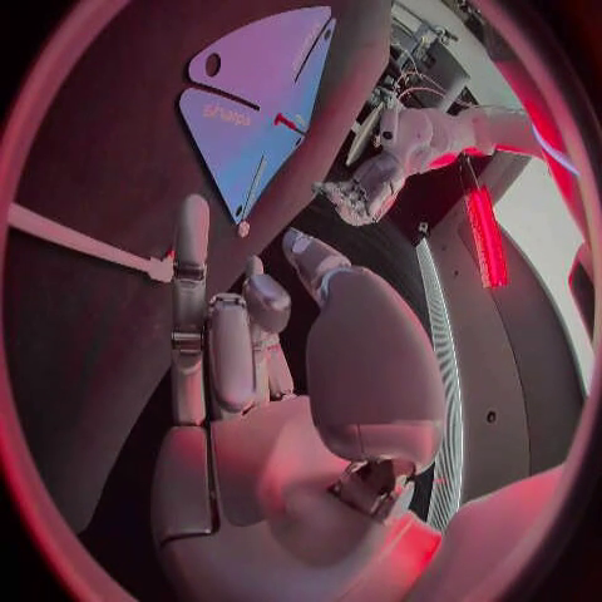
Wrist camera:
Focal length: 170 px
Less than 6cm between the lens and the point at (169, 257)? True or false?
false

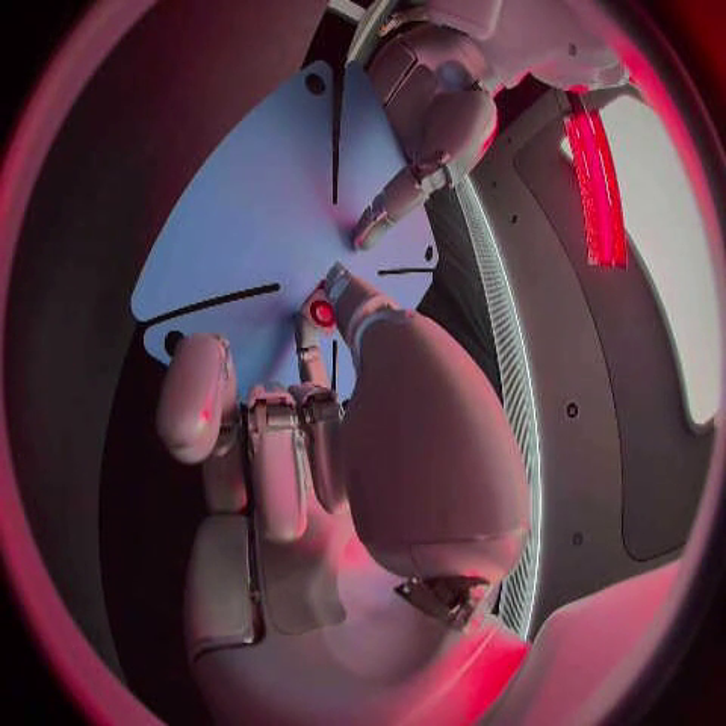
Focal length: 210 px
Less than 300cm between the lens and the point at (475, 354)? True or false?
true

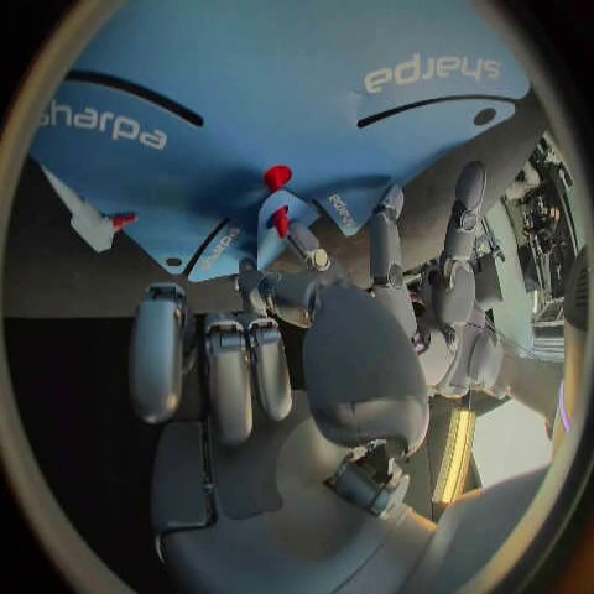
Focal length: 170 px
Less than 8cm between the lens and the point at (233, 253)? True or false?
false

